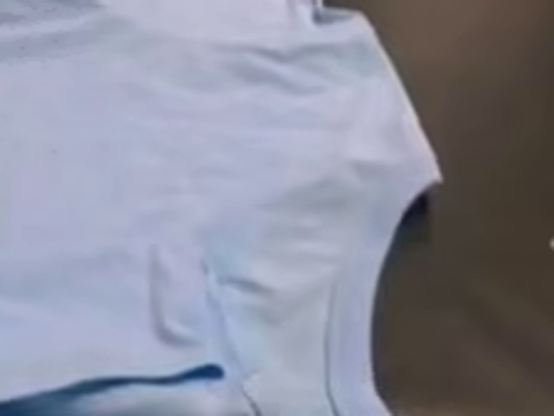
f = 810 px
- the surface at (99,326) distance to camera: 29 centimeters
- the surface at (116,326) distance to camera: 29 centimeters
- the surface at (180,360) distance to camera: 27 centimeters
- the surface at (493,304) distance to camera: 33 centimeters
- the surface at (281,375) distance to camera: 28 centimeters
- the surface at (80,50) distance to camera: 44 centimeters
